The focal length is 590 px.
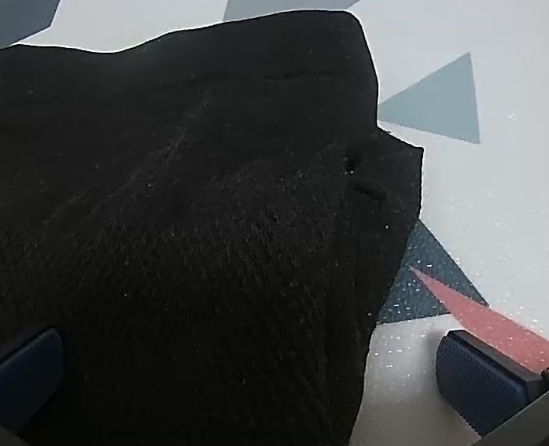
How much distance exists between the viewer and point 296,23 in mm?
216

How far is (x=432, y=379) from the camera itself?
0.504 ft

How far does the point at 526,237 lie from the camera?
0.184 meters

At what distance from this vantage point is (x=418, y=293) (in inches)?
6.76

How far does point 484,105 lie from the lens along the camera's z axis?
228mm

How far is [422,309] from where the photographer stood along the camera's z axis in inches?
6.62

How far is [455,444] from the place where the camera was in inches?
5.41

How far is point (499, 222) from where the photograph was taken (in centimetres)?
18.9

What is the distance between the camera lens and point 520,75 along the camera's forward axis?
241 mm
